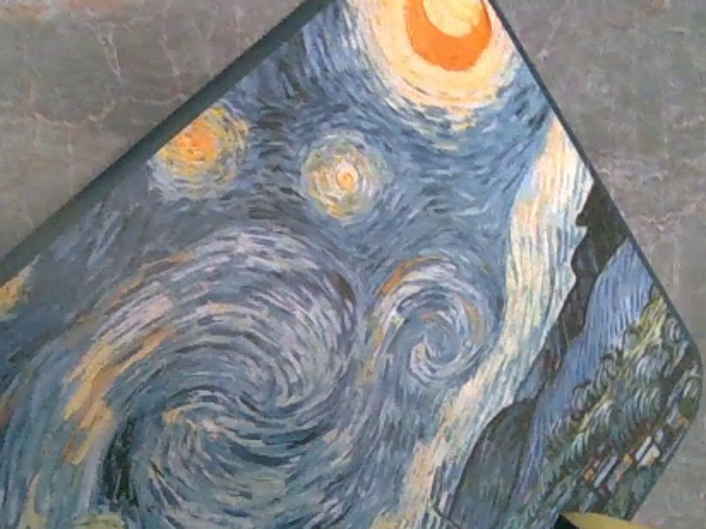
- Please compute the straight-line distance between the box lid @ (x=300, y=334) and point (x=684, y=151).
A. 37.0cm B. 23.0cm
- B
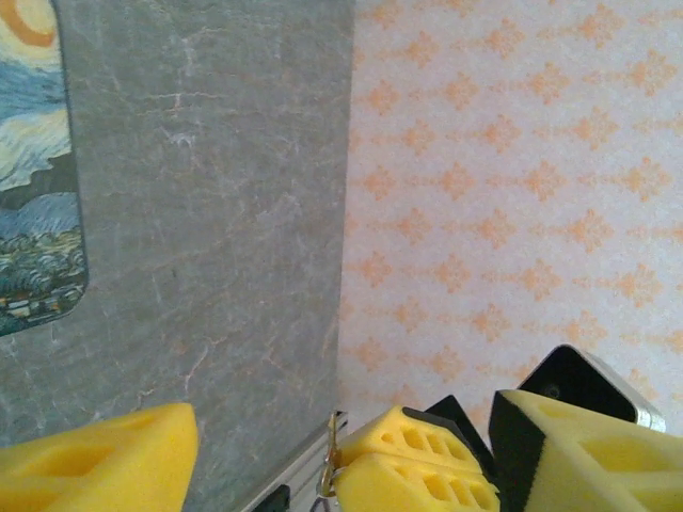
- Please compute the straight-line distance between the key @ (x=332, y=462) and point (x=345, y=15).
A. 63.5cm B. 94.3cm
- A
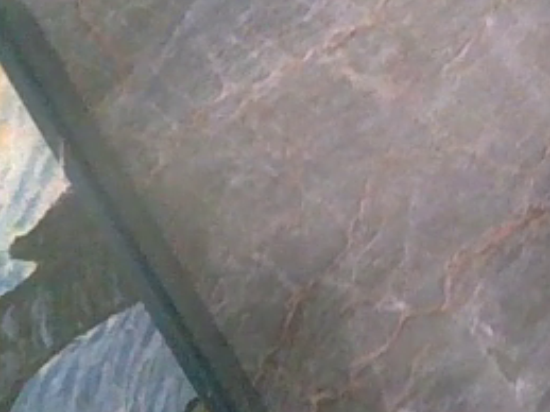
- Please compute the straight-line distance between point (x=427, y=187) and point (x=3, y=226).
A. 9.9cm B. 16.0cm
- A
